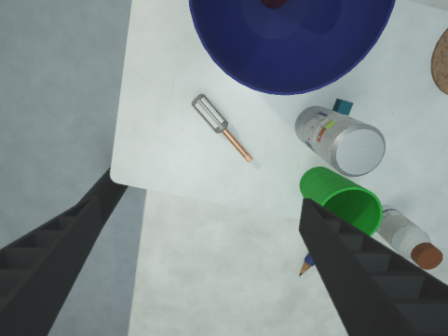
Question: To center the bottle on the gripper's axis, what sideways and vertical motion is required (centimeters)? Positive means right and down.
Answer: +25.7, +14.7

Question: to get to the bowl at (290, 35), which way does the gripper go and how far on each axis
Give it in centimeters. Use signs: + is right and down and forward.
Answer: +10.7, -9.1, +27.9

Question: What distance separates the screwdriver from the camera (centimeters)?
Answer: 39.5

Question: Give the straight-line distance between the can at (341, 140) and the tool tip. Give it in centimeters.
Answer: 19.6

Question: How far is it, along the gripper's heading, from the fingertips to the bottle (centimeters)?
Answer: 19.6

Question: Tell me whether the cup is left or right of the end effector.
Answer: right

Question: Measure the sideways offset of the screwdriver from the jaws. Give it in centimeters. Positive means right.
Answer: +1.9

